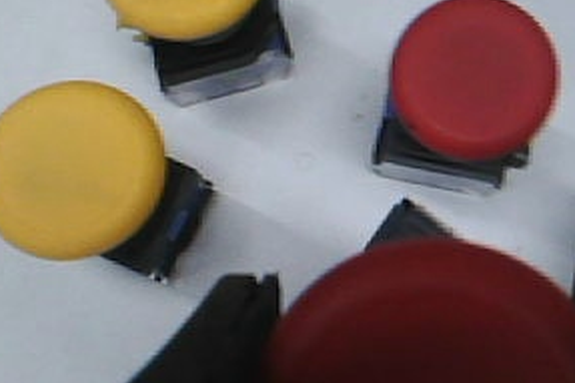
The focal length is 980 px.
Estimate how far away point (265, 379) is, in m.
0.106
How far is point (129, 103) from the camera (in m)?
0.211
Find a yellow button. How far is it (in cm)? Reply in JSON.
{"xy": [71, 179], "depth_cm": 20.5}
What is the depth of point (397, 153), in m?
0.254
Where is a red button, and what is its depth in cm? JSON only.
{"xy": [475, 69], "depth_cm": 21.8}
